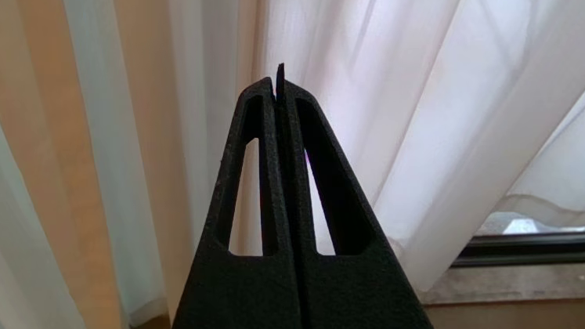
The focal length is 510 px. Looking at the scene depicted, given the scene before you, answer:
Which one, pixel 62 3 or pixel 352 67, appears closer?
pixel 62 3

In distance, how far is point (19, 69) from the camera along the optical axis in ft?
1.128

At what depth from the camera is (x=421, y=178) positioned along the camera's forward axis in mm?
969

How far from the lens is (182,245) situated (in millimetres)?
714

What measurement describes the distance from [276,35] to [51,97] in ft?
0.986

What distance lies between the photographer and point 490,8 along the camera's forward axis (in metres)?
0.674

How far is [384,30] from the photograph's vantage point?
0.651m

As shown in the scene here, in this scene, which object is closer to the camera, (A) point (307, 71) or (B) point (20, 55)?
(B) point (20, 55)

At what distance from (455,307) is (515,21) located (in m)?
0.753

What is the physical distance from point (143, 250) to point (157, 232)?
0.104 meters

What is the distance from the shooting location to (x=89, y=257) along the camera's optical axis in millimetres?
533

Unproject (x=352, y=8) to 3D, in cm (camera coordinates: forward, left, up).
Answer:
(63.0, -7.2, 19.3)

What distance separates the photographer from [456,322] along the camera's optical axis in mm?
1199

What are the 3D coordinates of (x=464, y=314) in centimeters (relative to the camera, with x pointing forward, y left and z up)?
(121.6, -37.6, -33.2)

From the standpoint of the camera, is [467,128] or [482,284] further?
[482,284]

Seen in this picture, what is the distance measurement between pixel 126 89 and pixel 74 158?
0.084m

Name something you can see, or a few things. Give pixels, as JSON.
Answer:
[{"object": "curtains", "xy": [435, 70]}]

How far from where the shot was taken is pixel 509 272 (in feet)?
4.228
